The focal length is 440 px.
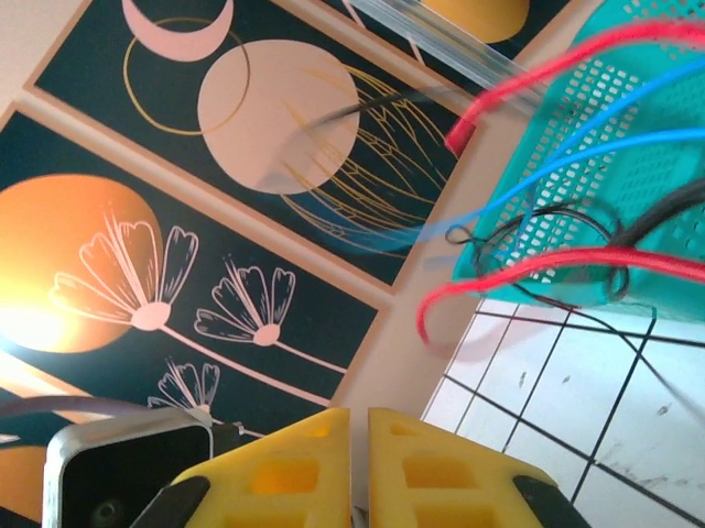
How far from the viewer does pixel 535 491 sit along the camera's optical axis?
5.9 cm

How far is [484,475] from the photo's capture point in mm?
63

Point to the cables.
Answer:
(573,256)

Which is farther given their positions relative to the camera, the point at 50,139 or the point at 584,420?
the point at 50,139

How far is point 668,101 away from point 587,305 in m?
0.334

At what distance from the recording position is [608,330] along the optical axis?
1.186 ft

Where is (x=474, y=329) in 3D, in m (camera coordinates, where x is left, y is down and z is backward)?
(-0.168, 0.084, -0.599)

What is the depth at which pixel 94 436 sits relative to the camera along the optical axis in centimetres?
13.0

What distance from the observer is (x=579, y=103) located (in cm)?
47.1

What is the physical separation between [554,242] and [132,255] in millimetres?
566

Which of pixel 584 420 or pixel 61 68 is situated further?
pixel 61 68

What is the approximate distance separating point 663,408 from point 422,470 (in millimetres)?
290

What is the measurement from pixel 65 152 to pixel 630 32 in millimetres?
733

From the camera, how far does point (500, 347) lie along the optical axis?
0.510 meters

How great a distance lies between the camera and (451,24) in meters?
0.694

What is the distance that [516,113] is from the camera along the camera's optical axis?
2.429ft

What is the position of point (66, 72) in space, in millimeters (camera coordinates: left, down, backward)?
(419, -289, -632)
